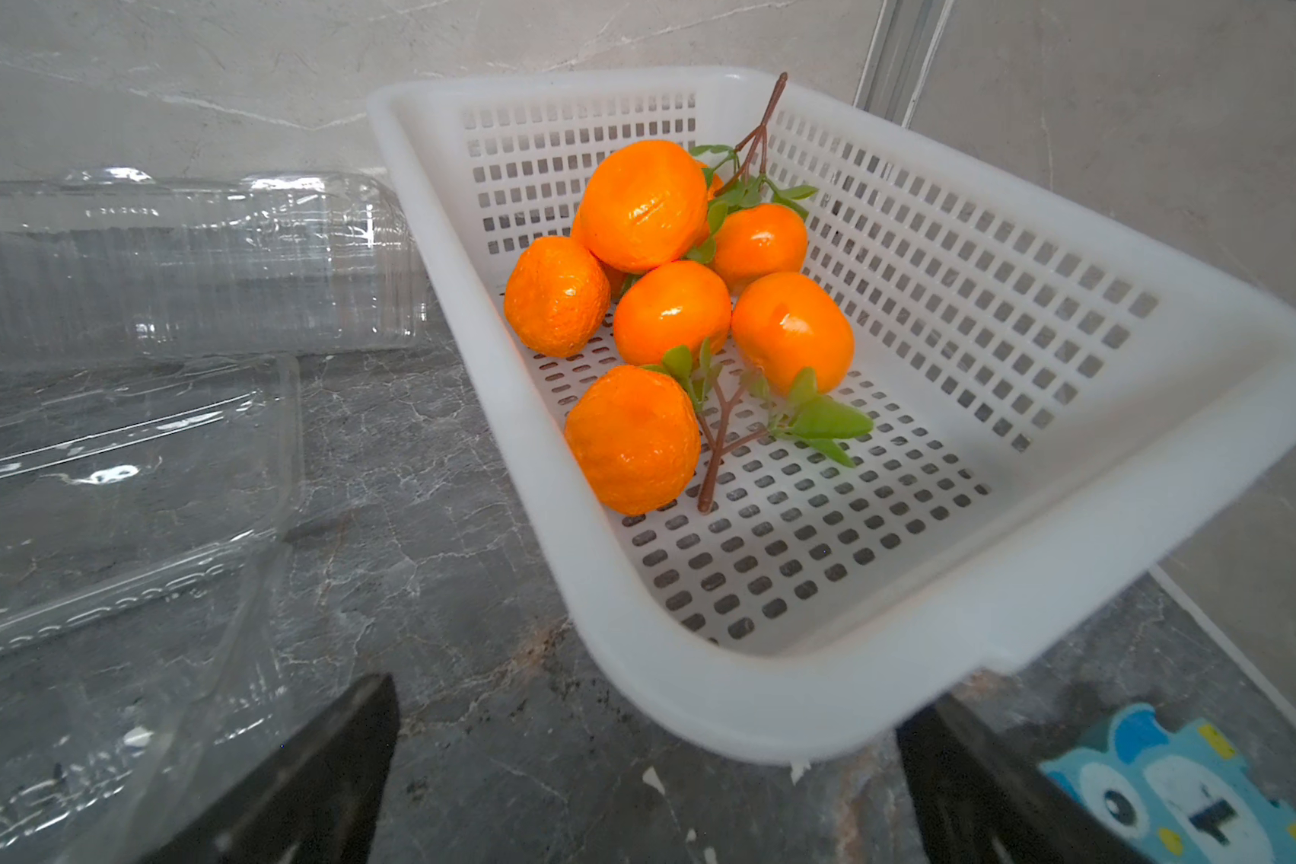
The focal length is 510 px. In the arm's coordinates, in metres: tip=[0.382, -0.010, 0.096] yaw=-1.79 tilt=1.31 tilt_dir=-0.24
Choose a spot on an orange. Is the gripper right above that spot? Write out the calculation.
Orange: at (632, 437)
Where the gripper would land: (657, 700)
Offset right in the image ~ -0.007 m
Offset up in the image ~ 0.098 m
Image right, in the arm's axes = (cos(yaw), sin(yaw)) = (cos(-1.79), sin(-1.79)) = (-0.217, -0.976)
Image up, in the arm's axes = (-sin(yaw), cos(yaw)) = (0.976, -0.217)
Move = offset right * image right + offset up * image up = -0.007 * (-0.217, -0.976) + 0.098 * (0.976, -0.217) = (0.097, -0.014) m
New position = tip + move = (0.382, -0.010) + (0.097, -0.014) = (0.479, -0.024) m
Length of the move = sqrt(0.097**2 + (-0.014)**2) = 0.098 m
Lined up (within 0.02 m)? 0.098 >= 0.02, so no
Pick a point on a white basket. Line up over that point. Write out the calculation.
White basket: at (1084, 383)
Where the gripper would land: (657, 700)
Offset right in the image ~ 0.184 m
Offset up in the image ~ 0.134 m
Image right, in the arm's axes = (cos(yaw), sin(yaw)) = (cos(-1.79), sin(-1.79)) = (-0.217, -0.976)
Image up, in the arm's axes = (-sin(yaw), cos(yaw)) = (0.976, -0.217)
Move = offset right * image right + offset up * image up = 0.184 * (-0.217, -0.976) + 0.134 * (0.976, -0.217) = (0.091, -0.209) m
New position = tip + move = (0.382, -0.010) + (0.091, -0.209) = (0.473, -0.219) m
Length of the move = sqrt(0.091**2 + (-0.209)**2) = 0.228 m
Lined up before the move (within 0.02 m)? 0.228 >= 0.02, so no
